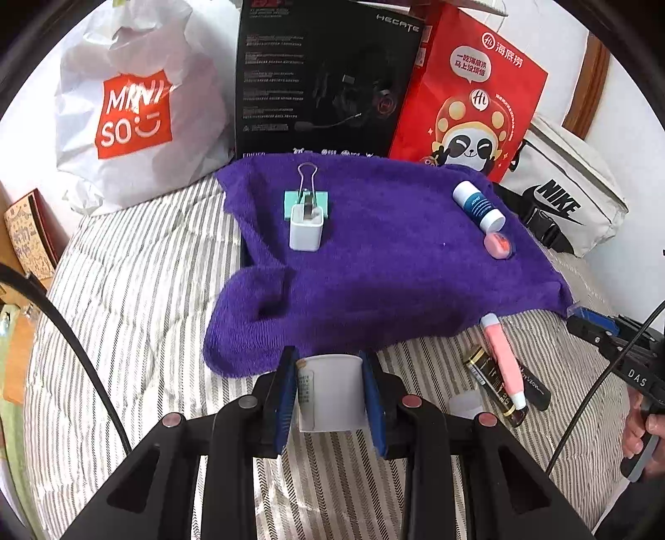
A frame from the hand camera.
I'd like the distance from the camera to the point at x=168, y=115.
15.6 centimetres
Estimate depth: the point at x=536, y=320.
21.2 centimetres
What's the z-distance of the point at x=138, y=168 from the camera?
18.5 centimetres
